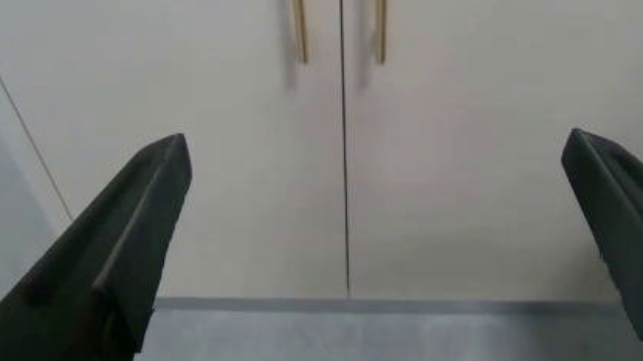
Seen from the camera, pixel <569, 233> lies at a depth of 0.698m.
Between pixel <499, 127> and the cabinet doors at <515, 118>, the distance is 0.020m.
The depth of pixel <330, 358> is 0.887m.
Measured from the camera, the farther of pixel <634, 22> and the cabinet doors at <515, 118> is the cabinet doors at <515, 118>.
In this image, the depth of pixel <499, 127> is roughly 0.586m.
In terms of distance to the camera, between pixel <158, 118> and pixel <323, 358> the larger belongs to pixel <323, 358>.
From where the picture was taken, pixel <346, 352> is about 0.892m away.
